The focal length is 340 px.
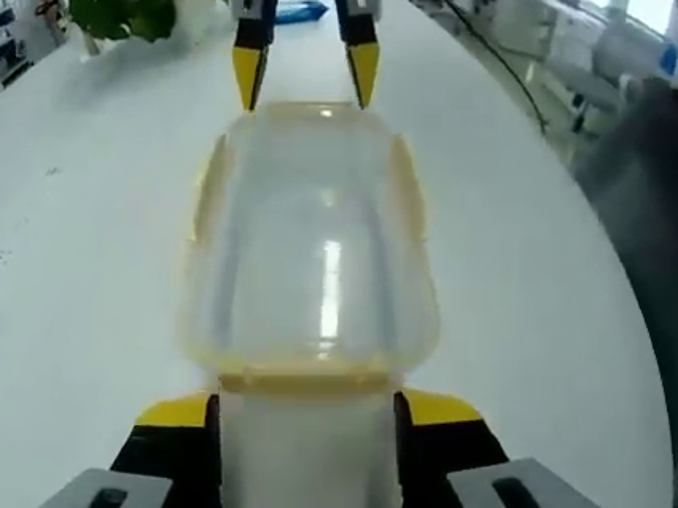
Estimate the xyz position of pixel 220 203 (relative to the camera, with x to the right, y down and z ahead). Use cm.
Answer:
(-9.4, -4.0, 25.5)

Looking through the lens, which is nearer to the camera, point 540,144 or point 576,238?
point 576,238

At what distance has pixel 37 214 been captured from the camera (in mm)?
237

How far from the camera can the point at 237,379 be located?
17.5cm

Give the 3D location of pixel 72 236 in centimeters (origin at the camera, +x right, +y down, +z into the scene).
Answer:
(-22.9, -1.2, 22.4)

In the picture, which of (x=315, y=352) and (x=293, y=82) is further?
(x=293, y=82)

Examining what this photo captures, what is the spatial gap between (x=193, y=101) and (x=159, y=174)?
0.14 m

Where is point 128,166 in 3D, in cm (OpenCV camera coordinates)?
(-20.8, -8.6, 28.0)

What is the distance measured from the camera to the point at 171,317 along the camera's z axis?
194 mm

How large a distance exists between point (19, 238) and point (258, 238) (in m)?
0.25

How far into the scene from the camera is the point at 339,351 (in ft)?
0.63

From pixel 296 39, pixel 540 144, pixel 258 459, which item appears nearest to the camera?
pixel 258 459

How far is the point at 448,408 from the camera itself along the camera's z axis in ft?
0.30

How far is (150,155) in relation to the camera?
0.29 meters

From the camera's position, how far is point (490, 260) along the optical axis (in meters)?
0.24

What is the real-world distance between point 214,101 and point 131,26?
28.3 centimetres

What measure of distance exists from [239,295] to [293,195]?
9.6 cm

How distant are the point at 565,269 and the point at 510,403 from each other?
128mm

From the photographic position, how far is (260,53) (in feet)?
0.64

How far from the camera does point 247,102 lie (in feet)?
0.70

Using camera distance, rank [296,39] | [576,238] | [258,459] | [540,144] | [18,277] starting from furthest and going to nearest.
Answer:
[296,39]
[540,144]
[576,238]
[18,277]
[258,459]

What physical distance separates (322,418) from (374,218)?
148mm

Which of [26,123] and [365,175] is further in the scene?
[26,123]
